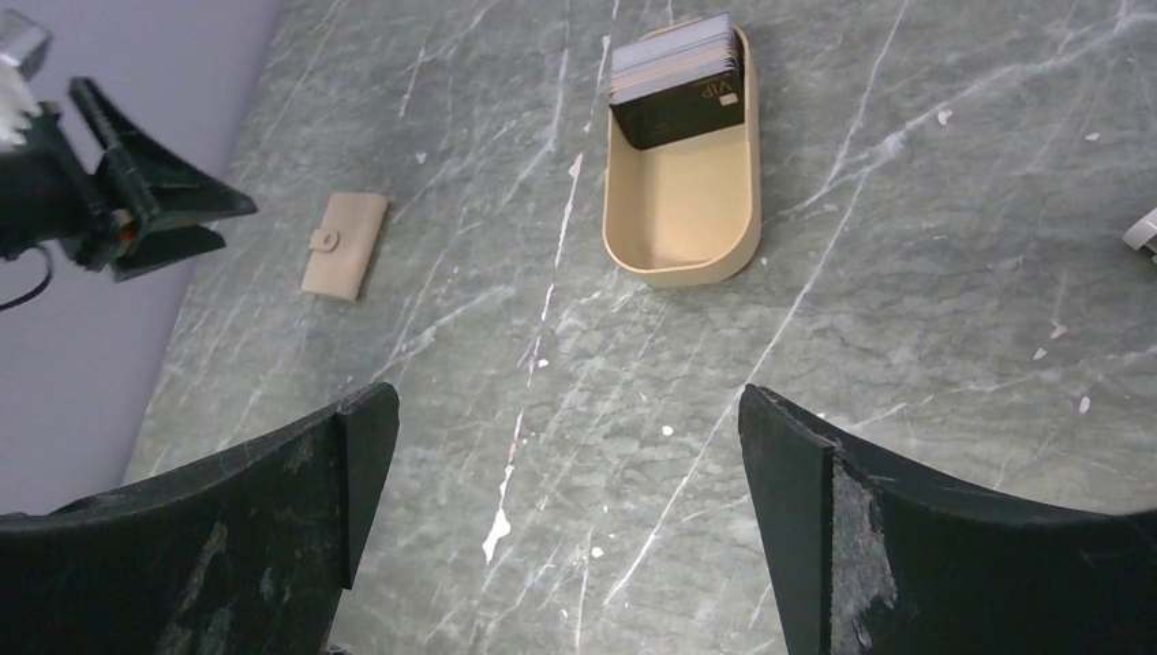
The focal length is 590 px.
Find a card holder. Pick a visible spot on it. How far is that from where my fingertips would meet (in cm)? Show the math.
Where the fingertips would meet: at (566, 399), depth ≈ 14.9 cm
Card holder: at (343, 239), depth ≈ 57.0 cm
Forward = object depth - fingertip depth = 57.0 - 14.9 = 42.1 cm
Right of the fingertips ≈ -23.2 cm
Down from the fingertips ≈ -10.1 cm
Distance = √(forward² + right² + down²) = √(42.1² + (-23.2)² + (-10.1)²) = 49.1 cm
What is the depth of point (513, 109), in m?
0.538
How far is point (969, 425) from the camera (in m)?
0.325
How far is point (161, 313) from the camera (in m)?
0.693
